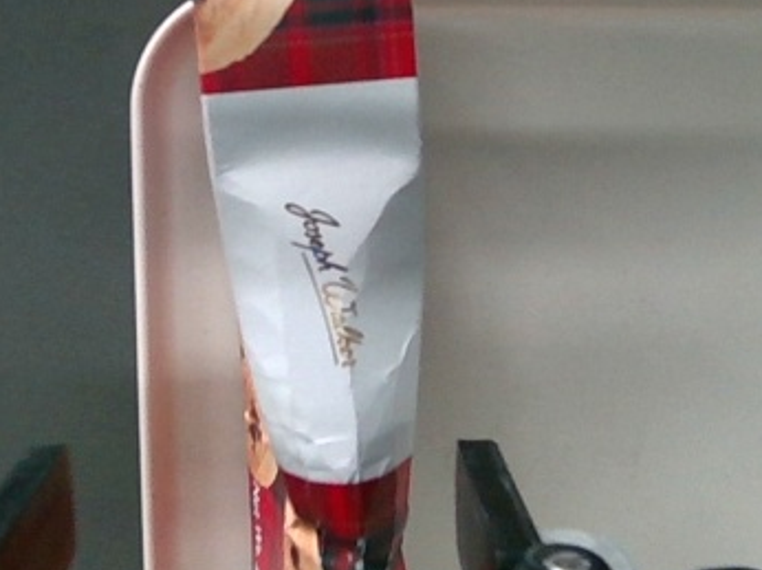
Query: fingers to the box at <313, 245> how far
(Unit: cm)
Result: 4.3
